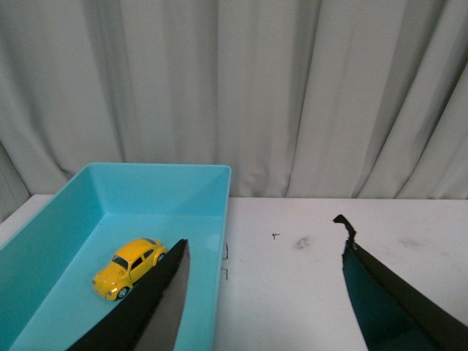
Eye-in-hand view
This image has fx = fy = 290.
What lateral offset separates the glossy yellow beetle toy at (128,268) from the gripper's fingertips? Left by 143 mm
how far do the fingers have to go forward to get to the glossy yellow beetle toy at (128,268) ~188 mm
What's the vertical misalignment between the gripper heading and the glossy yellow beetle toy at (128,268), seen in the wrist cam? Down by 214 mm
